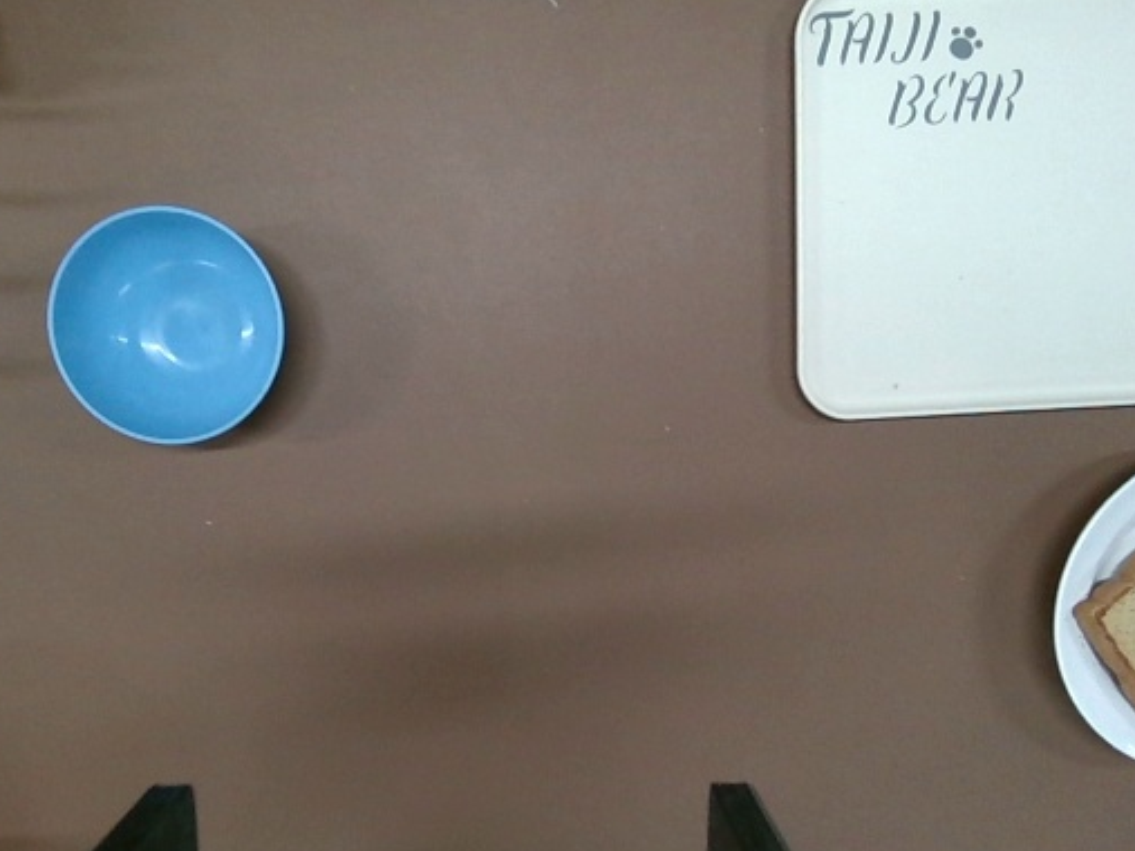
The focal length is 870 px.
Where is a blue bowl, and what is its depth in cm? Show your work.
Position in the image: (162, 312)
Edges: (48, 324), (283, 324)
Size in pixels = 283 - 48 = 235 px
Real size ≈ 13.0 cm
Depth = focal length * real size / size in pixels = 870 * 13.0 / 235 = 48.1 cm
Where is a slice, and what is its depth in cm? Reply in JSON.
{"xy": [1133, 621], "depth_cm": 54.0}
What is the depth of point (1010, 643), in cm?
57.7
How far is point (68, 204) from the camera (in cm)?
53.1
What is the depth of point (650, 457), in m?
0.557
